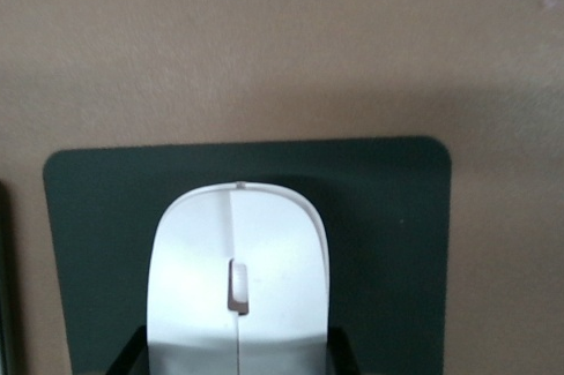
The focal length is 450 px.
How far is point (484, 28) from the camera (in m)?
0.16
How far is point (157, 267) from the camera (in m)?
0.14
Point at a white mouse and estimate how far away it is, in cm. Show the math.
Position in the image: (237, 300)
Edges: (147, 324), (326, 324)
Apparent size = 326 - 147 = 179 px
Real size ~ 5.8 cm
Distance = focal length * real size / apparent size = 450 * 5.8 / 179 = 14.6 cm
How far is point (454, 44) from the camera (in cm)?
15.9
